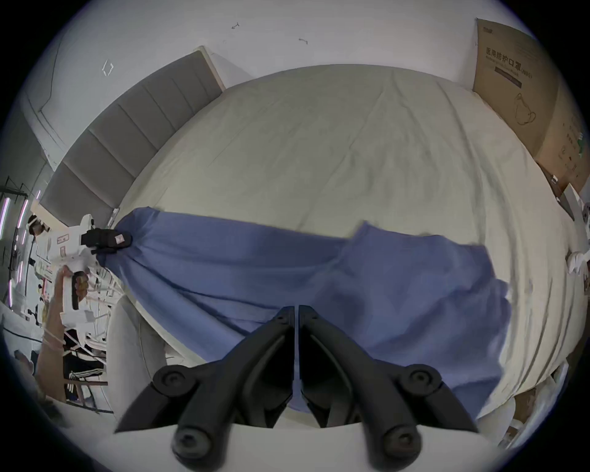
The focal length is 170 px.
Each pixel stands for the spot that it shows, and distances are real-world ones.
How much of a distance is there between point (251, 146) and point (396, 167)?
26.2 cm

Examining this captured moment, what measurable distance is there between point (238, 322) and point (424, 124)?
452 mm

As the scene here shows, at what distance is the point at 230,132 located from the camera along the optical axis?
37.4cm

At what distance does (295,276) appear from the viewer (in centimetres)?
17.3

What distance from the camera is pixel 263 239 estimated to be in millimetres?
202

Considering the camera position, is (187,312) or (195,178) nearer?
(187,312)

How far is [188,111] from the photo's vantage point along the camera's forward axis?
650 millimetres

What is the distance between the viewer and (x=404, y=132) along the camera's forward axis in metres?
0.235

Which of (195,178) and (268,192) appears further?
(195,178)

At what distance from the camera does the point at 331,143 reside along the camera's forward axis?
0.257 metres

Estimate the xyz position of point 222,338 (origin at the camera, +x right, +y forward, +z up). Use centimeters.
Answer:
(-7.8, 15.6, -10.9)

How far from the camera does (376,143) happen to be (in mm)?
234

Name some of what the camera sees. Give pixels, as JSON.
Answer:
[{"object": "cardboard box", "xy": [524, 87]}]

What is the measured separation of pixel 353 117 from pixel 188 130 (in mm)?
624

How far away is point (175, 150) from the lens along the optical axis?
45.8 cm

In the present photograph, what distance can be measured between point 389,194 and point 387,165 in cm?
5.3

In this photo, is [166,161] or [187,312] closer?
[187,312]

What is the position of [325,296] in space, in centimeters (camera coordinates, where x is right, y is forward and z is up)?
(2.9, 15.5, -5.7)
